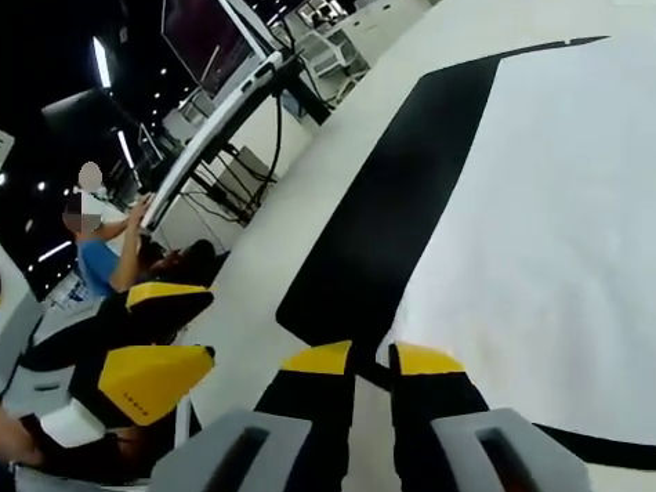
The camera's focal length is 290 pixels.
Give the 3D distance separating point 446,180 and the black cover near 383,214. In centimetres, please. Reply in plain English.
The segment joining point 446,180 and the black cover near 383,214 has a length of 5.1 cm.
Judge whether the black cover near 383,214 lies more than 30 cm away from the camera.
nope
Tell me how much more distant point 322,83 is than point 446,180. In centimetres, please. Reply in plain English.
Taking point 446,180 as the reference, point 322,83 is farther away by 271.4 cm.
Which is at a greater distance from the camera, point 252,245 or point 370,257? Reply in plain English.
Comparing how far point 252,245 and point 370,257 are from the camera, the farther is point 252,245.
